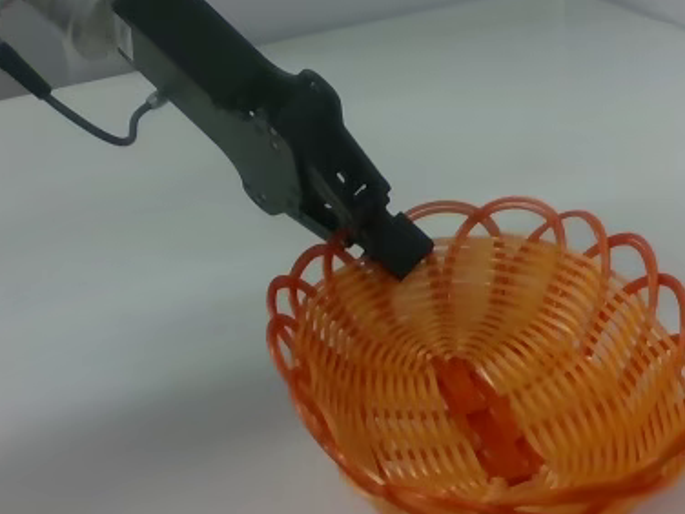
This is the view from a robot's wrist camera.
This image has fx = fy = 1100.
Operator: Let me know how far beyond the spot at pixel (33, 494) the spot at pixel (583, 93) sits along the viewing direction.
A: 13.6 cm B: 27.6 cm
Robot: B
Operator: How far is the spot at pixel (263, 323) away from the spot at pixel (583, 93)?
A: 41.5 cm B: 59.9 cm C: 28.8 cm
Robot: C
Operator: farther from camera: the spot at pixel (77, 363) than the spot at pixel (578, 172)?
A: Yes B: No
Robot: B
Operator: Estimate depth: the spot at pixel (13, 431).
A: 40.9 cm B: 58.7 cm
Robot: A
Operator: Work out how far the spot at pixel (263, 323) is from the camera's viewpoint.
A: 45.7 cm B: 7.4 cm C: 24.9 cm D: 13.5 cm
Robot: A
